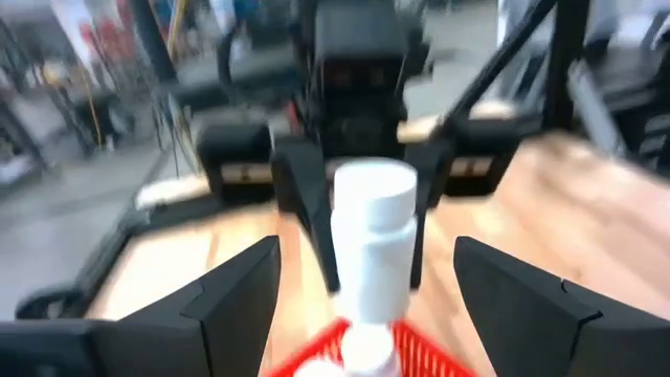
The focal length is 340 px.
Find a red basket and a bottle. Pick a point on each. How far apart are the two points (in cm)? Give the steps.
Red basket: pixel (426, 361), depth ≈ 23.8 cm
Bottle: pixel (373, 219), depth ≈ 13.3 cm
Difference across the image ≈ 12.0 cm
Depth difference = 23.8 − 13.3 = 10.5 cm
Total distance = √(difference across the image² + depth difference²) = √(12.0² + 10.5²) = 15.9 cm
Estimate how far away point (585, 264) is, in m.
0.331
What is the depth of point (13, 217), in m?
2.791
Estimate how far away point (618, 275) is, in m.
0.313
